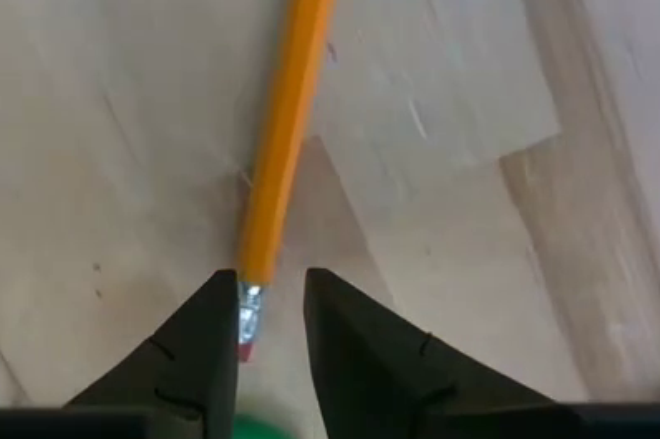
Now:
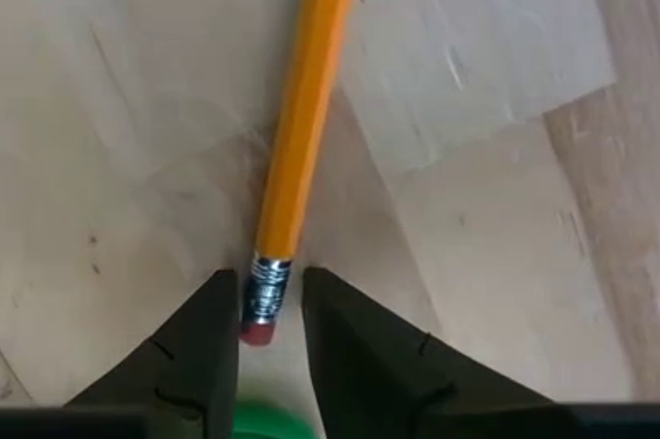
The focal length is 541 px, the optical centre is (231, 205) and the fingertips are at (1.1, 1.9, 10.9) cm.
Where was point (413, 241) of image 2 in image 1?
[385, 269]
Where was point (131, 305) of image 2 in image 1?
[131, 325]
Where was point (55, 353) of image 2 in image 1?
[61, 368]
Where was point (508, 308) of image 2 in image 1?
[474, 332]
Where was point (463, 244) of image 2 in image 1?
[432, 273]
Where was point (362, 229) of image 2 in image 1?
[338, 258]
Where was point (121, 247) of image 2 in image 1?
[122, 274]
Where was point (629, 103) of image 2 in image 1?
[573, 151]
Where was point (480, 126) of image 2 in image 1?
[442, 169]
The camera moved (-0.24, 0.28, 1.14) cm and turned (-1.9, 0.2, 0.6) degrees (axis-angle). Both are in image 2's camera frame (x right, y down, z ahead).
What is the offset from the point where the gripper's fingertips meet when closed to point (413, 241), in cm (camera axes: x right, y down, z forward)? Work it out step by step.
Same point in image 1: (385, 269)
Lens distortion: small
Without the rotation = (385, 269) rotated by (1.9, -0.2, -0.6) degrees = (383, 249)
Disparity in x = 383 - 413 = -30 px
Pixels from centre = 383 - 231 = 152 px
Depth = (focal length × move right - pixels from centre × move ahead) / disparity = (541 × (-0.24) - 152 × 1.14) / (-30) = (-129.84 - 173.28) / (-30) = -303.12 / (-30) = 10.1 cm
Right of the camera = (x - centre x) × depth / focal length = (413 - 231) × 10.1 / 541 = 3.4 cm
Down from the camera = (y - centre y) × depth / focal length = (241 - 205) × 10.1 / 541 = 0.7 cm
Offset = (right, down, depth) - fingertips = (3.4, 0.7, 10.1) - (1.1, 1.9, 10.9) = (2.3, -1.2, -0.8) cm
Between the fingers? maybe
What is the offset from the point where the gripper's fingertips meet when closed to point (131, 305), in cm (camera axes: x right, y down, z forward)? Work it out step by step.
Same point in image 1: (131, 325)
Lens distortion: small
Without the rotation = (131, 325) rotated by (1.9, -0.2, -0.6) degrees = (131, 307)
Disparity in y = 307 - 305 = 2 px, too small to triangulate
Depth ≈ 10.8 cm
Right of the camera = (x - centre x) × depth / focal length = (131 - 231) × 10.8 / 541 = -2.0 cm
Down from the camera = (y - centre y) × depth / focal length = (305 - 205) × 10.8 / 541 = 2.0 cm
Offset = (right, down, depth) - fingertips = (-2.0, 2.0, 10.8) - (1.1, 1.9, 10.9) = (-3.1, 0.1, -0.1) cm
Between the fingers? maybe
